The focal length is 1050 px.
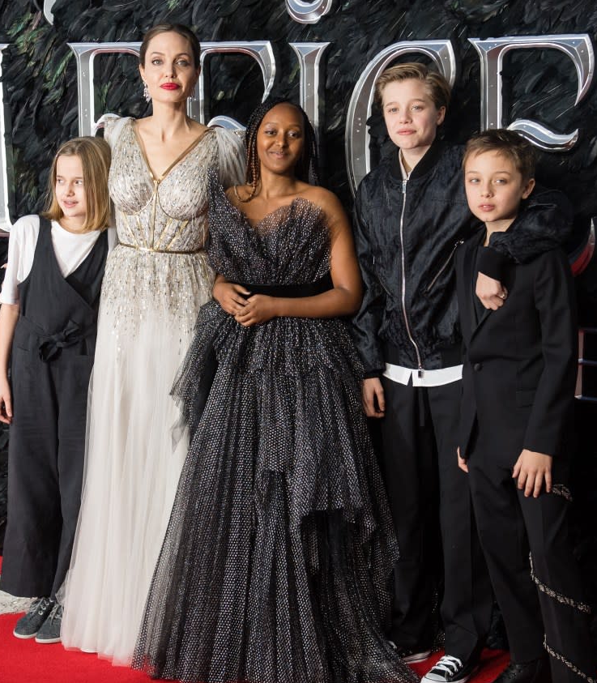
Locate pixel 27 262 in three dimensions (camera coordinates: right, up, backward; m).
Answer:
(-0.95, 0.28, -3.66)

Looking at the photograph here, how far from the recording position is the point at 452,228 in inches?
124

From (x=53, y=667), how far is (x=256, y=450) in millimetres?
973

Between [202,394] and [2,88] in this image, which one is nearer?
[202,394]

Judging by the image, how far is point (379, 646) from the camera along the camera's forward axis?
3.21 meters

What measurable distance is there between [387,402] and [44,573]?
1405 millimetres

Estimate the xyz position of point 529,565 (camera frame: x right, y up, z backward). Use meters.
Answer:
(0.67, -0.65, -3.03)

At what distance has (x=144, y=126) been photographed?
138 inches

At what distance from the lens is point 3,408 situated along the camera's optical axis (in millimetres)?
3871

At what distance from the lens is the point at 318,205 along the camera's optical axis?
3300 mm

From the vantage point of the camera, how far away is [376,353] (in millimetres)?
3293

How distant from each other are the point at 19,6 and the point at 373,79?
1.60 metres

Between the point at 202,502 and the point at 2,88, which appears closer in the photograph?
the point at 202,502

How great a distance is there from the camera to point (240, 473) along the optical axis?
317cm

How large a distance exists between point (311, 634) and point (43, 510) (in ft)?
3.82

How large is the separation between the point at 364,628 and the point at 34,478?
1299 millimetres

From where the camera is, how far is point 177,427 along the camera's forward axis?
3356 mm

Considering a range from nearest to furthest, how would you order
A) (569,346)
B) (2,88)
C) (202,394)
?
(569,346) < (202,394) < (2,88)

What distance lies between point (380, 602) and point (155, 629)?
2.31ft

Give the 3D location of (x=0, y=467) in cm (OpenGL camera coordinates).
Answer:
(-128, -54, -446)

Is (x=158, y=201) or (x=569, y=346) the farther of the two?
(x=158, y=201)

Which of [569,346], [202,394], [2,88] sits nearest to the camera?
[569,346]

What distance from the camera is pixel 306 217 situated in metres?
3.25
